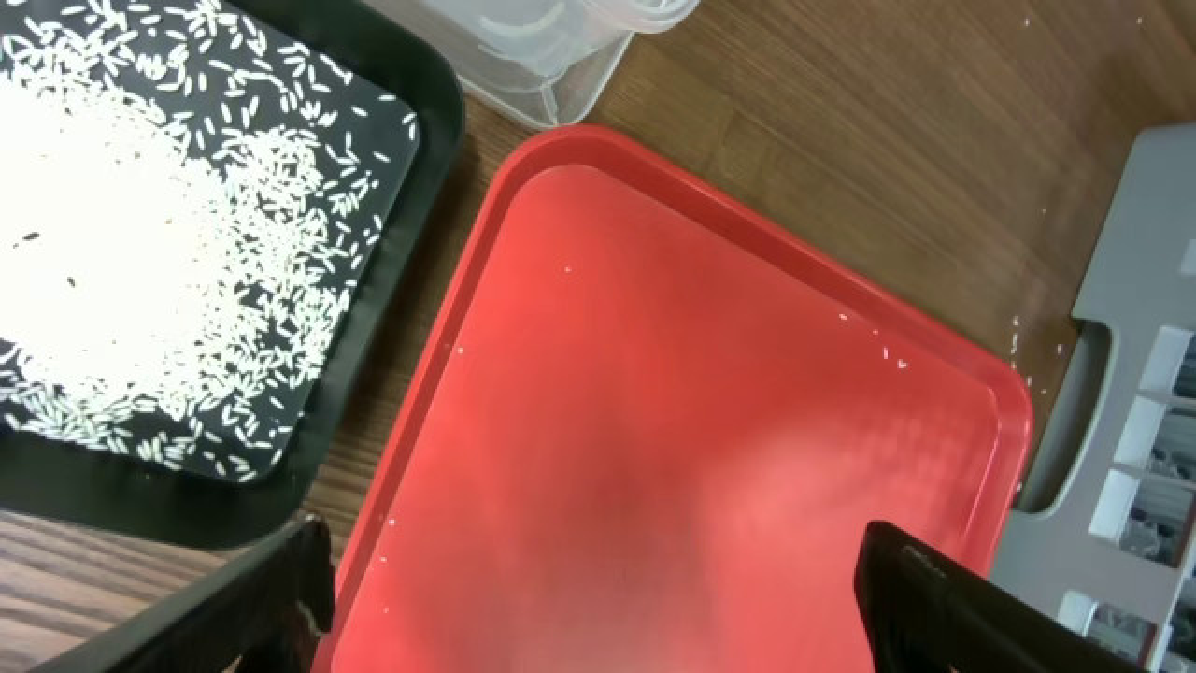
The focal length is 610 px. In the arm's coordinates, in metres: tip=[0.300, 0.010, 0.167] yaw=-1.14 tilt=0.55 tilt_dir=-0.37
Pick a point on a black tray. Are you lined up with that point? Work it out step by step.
Black tray: pixel (71, 485)
Where the gripper would land: (432, 386)
Error right in the image ≈ -0.118 m
Error up in the image ≈ -0.024 m
Image right, in the arm's axes = (cos(yaw), sin(yaw)) = (cos(-1.14), sin(-1.14)) = (0.418, -0.909)
Image up, in the arm's axes = (-sin(yaw), cos(yaw)) = (0.909, 0.418)
Move = error right × image right + error up × image up = -0.118 × (0.418, -0.909) + (-0.024) × (0.909, 0.418) = (-0.071, 0.097) m
Goal = tip + move = (0.300, 0.010) + (-0.071, 0.097) = (0.229, 0.107) m
Distance to move = √((-0.071)² + 0.097²) = 0.120 m
Lined up (within 0.02 m)? 0.120 ≥ 0.02, so no
